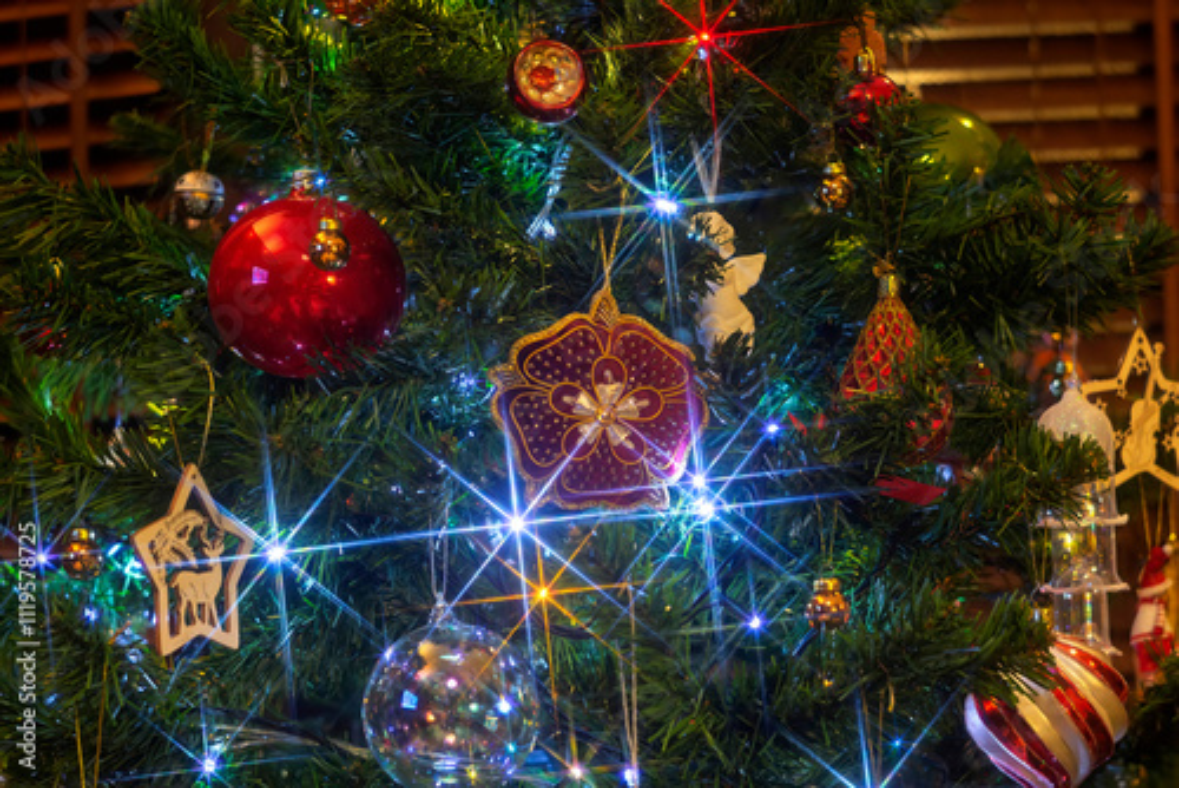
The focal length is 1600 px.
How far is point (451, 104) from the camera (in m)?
0.693
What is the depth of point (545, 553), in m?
0.704
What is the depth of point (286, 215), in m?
0.685
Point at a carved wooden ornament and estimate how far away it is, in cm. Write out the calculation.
Pixel: (194, 569)
Opposite edges: (192, 465), (194, 638)
Apparent size = √((194 - 192)² + (638 - 465)²) = 173 px
Real size ≈ 7.0 cm
Distance = focal length · real size / apparent size = 1600 · 7.0 / 173 = 64.7 cm
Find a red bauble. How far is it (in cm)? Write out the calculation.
Pixel: (300, 291)
Opposite edges: (211, 291), (404, 284)
Apparent size = √((404 - 211)² + (291 - 284)²) = 193 px
Real size ≈ 8.2 cm
Distance = focal length · real size / apparent size = 1600 · 8.2 / 193 = 68.0 cm
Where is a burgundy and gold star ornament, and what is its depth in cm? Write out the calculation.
Pixel: (600, 409)
Opposite edges: (524, 338), (673, 482)
Apparent size = √((673 - 524)² + (482 - 338)²) = 207 px
Real size ≈ 8.5 cm
Distance = focal length · real size / apparent size = 1600 · 8.5 / 207 = 65.7 cm
